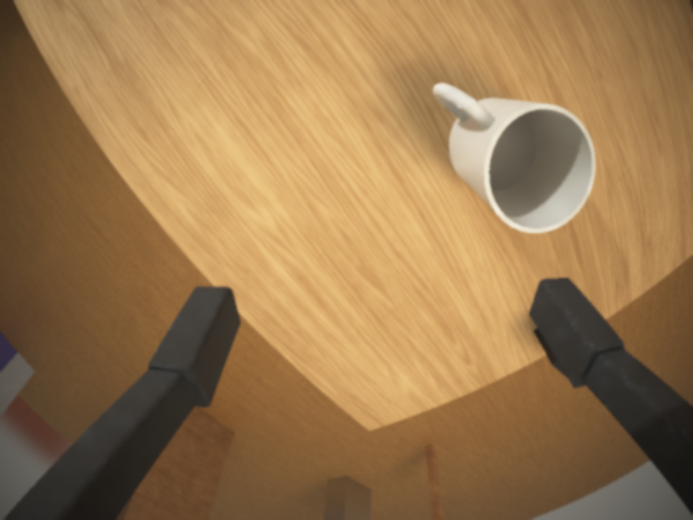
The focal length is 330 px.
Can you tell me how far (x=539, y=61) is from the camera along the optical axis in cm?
20.5

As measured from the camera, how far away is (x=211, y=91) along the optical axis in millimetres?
235

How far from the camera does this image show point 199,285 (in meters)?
1.185

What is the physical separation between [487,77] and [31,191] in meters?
1.778

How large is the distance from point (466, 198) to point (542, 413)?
1846 millimetres

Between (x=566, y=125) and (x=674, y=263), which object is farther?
(x=674, y=263)

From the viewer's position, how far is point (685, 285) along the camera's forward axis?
106.0 centimetres

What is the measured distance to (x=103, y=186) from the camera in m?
1.001

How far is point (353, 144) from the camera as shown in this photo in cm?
25.4

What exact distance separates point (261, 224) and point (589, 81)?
329 millimetres

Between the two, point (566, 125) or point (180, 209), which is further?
point (180, 209)

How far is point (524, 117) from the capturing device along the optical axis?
0.227m

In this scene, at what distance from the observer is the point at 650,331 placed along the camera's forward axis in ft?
3.952

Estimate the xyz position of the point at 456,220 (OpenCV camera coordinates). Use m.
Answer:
(0.098, -0.035, 0.279)

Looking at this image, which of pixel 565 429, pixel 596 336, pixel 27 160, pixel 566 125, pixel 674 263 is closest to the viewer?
pixel 596 336

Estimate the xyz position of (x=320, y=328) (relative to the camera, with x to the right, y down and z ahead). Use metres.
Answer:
(-0.028, 0.073, 0.346)

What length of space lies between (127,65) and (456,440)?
203.6cm
